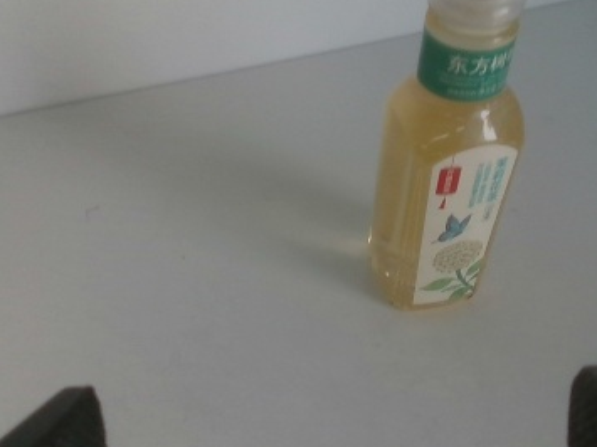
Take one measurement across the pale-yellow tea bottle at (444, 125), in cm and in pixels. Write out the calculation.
Physical size ≈ 6.2 cm
Opposite edges: (387, 117), (522, 136)
Apparent size = √((522 − 387)² + (136 − 117)²) = 136 px
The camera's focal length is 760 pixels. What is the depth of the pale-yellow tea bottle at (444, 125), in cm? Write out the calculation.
Depth = focal length × physical size ÷ apparent size = 760 × 6.2 ÷ 136 = 34.6 cm
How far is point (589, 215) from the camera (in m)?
0.502
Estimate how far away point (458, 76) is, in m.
0.321
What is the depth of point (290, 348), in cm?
42.5
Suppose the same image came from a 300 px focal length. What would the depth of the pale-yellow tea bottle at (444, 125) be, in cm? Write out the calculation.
Depth = focal length × physical size ÷ apparent size = 300 × 6.2 ÷ 136 = 13.7 cm
